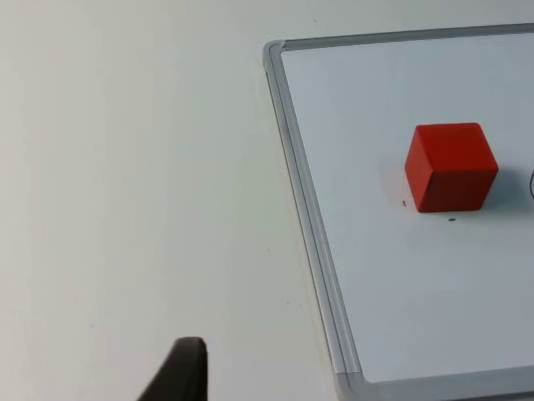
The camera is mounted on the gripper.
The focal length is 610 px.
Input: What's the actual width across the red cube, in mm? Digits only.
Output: 74
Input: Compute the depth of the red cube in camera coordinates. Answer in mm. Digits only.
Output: 445
